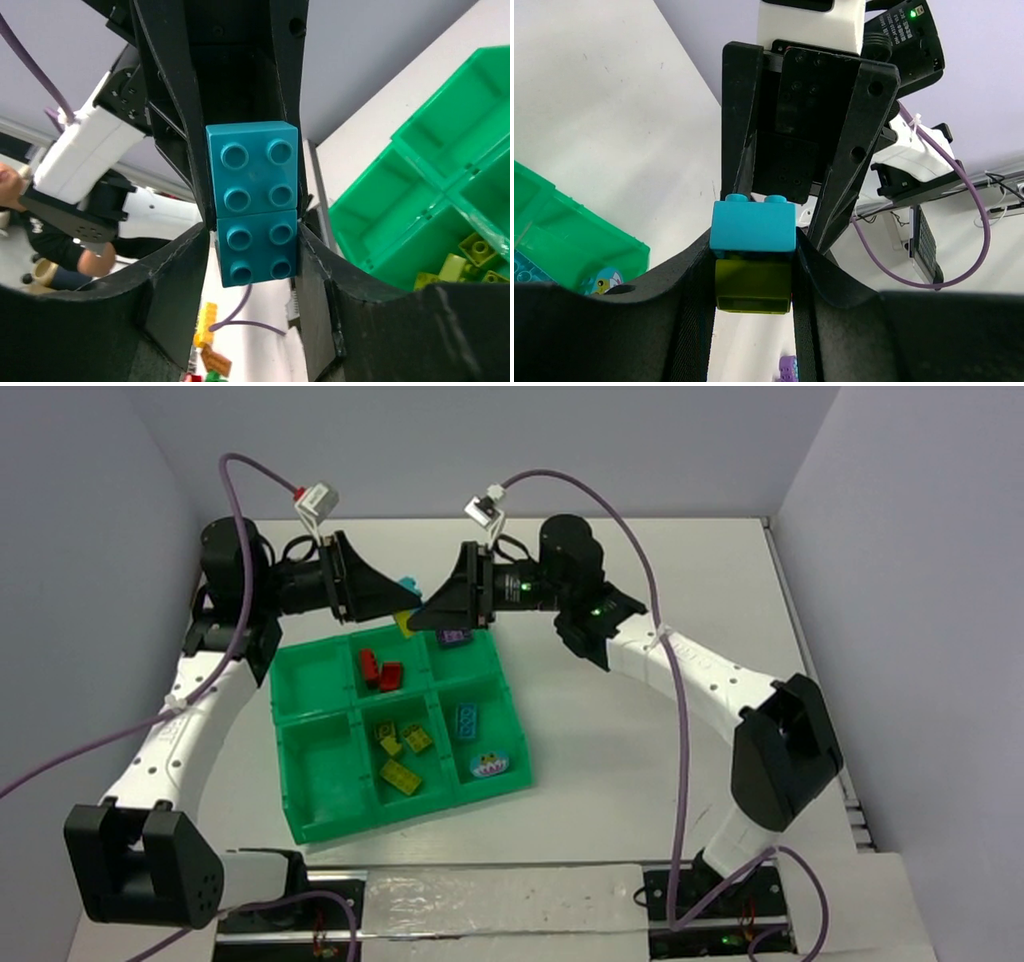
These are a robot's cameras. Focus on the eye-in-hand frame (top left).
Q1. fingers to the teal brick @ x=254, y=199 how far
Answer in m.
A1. 0.034 m.

